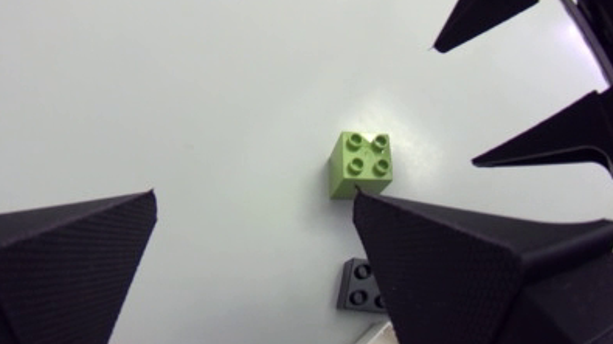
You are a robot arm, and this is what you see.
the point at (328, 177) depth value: 0.24 meters
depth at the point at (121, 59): 0.26 meters
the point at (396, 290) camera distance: 0.10 meters
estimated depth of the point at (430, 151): 0.26 meters
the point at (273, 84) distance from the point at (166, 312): 0.18 meters
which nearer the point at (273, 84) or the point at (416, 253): the point at (416, 253)
